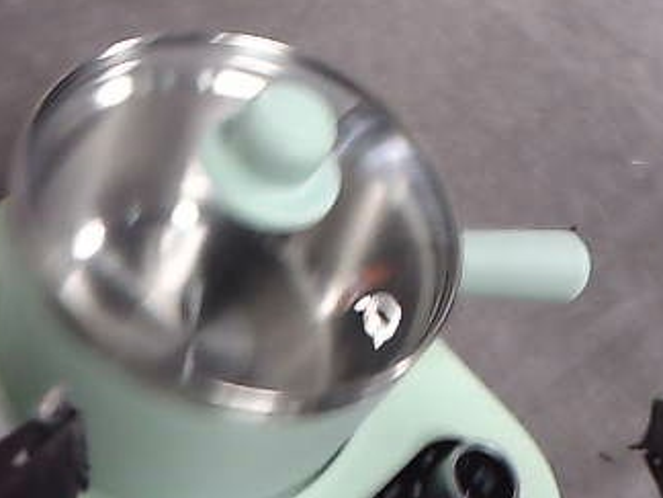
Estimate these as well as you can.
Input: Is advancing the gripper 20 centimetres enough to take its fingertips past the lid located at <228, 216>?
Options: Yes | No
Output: Yes
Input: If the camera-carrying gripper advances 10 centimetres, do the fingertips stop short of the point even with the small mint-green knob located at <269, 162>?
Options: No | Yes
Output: Yes
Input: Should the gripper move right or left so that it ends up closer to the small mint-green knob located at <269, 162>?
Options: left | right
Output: left
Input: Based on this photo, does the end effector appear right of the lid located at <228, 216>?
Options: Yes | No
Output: Yes
